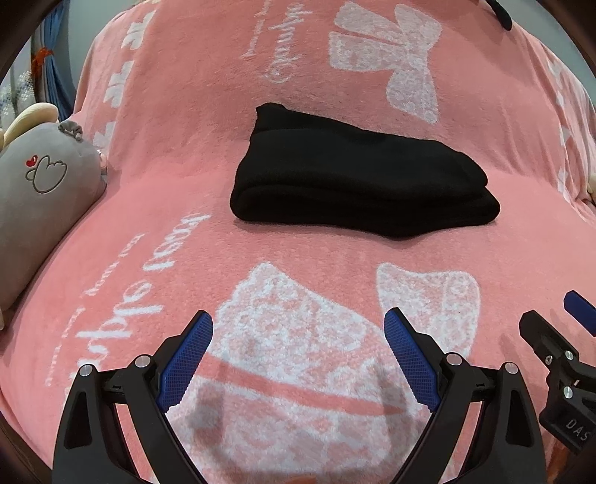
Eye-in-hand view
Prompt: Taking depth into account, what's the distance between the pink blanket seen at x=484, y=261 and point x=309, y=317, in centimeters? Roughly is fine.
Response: 19 centimeters

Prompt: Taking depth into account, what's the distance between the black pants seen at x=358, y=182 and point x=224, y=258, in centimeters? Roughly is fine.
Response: 14 centimeters

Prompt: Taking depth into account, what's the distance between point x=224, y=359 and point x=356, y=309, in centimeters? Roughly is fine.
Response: 10 centimeters

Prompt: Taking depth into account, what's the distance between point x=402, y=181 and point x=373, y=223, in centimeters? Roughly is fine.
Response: 5 centimeters

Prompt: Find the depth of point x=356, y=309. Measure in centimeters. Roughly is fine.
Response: 16 centimeters

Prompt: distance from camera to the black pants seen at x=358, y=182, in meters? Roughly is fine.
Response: 0.20 meters

